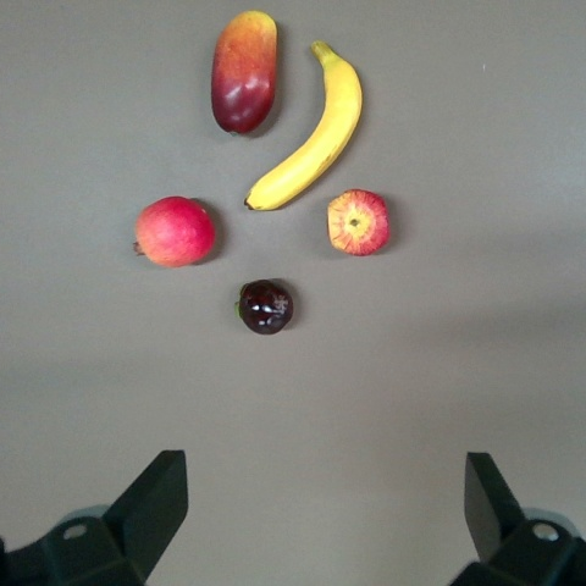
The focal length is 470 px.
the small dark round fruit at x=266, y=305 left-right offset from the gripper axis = 86 millimetres to the left
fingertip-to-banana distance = 390 millimetres
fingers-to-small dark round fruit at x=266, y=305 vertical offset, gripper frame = 24 millimetres up
